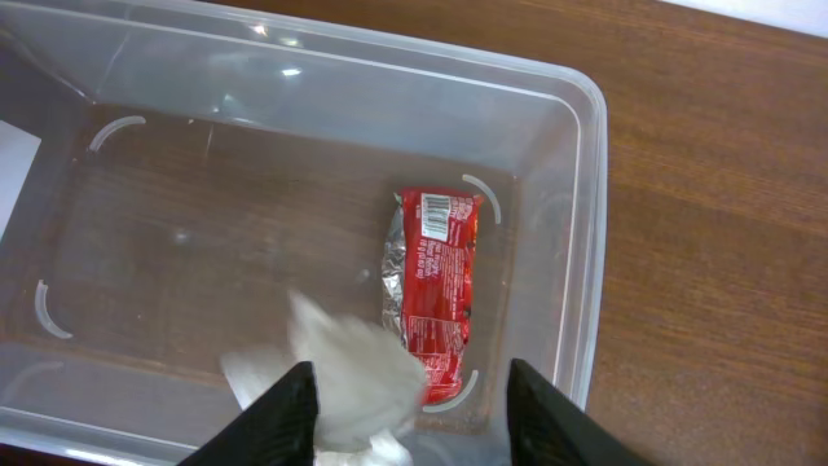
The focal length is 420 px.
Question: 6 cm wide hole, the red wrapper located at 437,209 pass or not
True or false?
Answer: True

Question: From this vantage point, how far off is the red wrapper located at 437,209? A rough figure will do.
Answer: Estimated at 25 cm.

